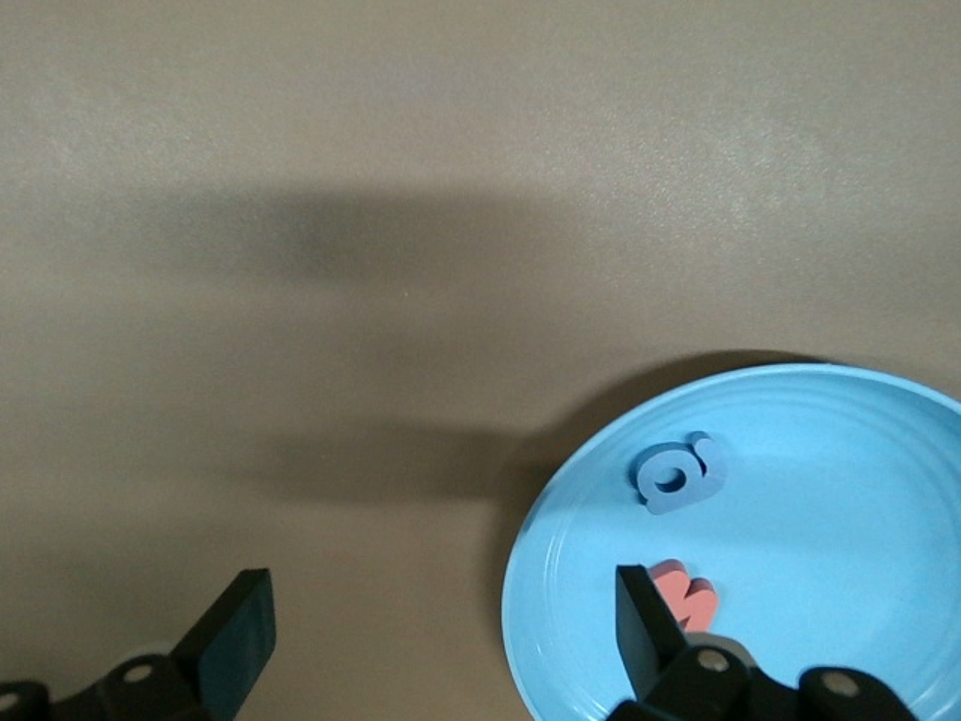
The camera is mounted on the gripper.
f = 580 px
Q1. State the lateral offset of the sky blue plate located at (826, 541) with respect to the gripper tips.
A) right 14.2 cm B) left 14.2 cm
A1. A

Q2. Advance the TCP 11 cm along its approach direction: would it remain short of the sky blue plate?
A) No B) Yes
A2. A

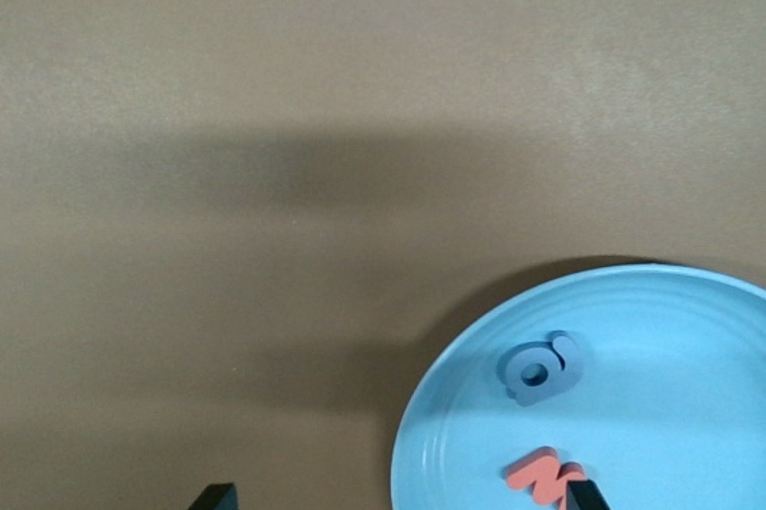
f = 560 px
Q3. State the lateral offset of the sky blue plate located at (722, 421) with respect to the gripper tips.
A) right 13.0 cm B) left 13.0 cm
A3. A

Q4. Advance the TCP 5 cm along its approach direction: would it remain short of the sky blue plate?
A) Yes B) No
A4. A

